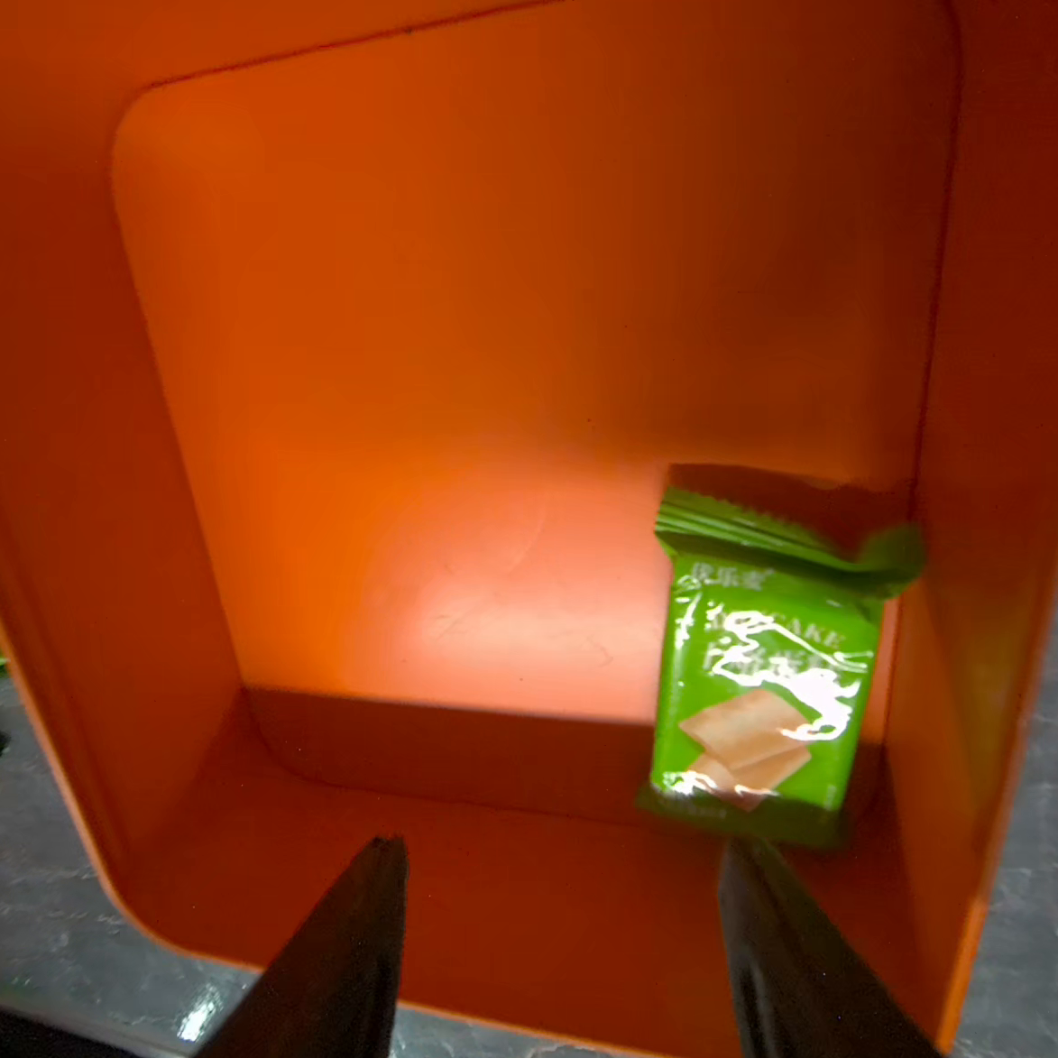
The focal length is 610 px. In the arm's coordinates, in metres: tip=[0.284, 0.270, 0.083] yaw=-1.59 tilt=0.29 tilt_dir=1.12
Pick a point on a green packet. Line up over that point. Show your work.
Green packet: pixel (774, 602)
Where the gripper would land: (630, 649)
Gap right in the image ≈ 0.033 m
Gap up in the image ≈ 0.022 m
Image right, in the arm's axes = (cos(yaw), sin(yaw)) = (cos(-1.59), sin(-1.59)) = (-0.019, -1.000)
Image up, in the arm's axes = (-sin(yaw), cos(yaw)) = (1.000, -0.019)
Move = gap right · image right + gap up · image up = 0.033 · (-0.019, -1.000) + 0.022 · (1.000, -0.019) = (0.021, -0.033) m
Target = tip + move = (0.284, 0.270) + (0.021, -0.033) = (0.305, 0.237) m
Length of the move = √(0.021² + (-0.033)²) = 0.039 m
Lined up before the move (within 0.02 m)? 0.039 ≥ 0.02, so no
